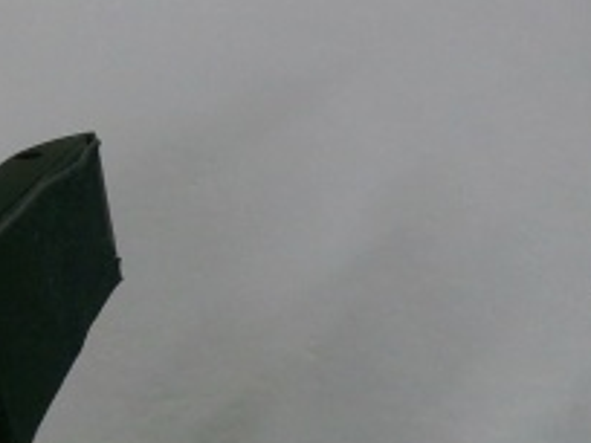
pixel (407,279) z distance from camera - 17.2 cm
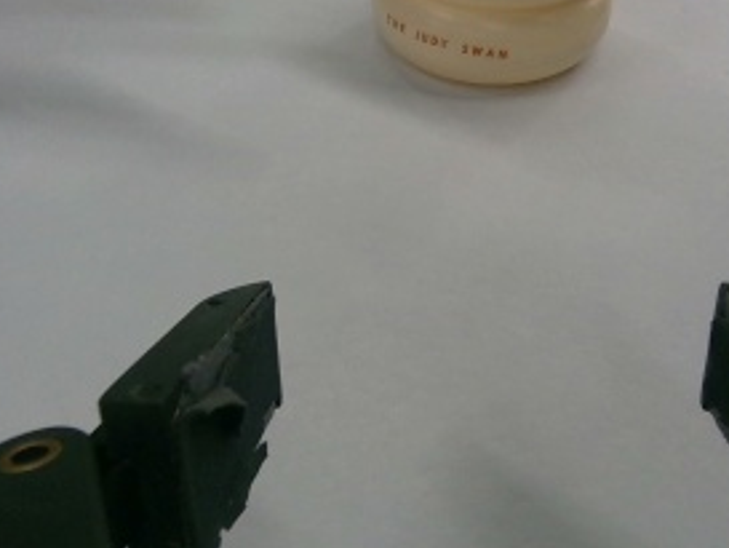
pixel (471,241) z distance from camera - 18.6 cm
